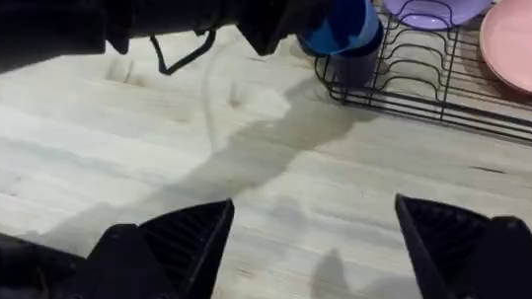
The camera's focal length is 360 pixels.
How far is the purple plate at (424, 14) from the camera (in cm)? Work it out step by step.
Actual span ≈ 12.7 cm
Edge pixels: (393, 14), (478, 14)
Span in pixels = 478 - 393 = 85 px
Depth = focal length * actual span / span in pixels = 360 * 12.7 / 85 = 53.8 cm
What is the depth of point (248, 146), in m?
0.574
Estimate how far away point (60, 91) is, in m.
0.626
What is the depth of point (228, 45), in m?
0.620
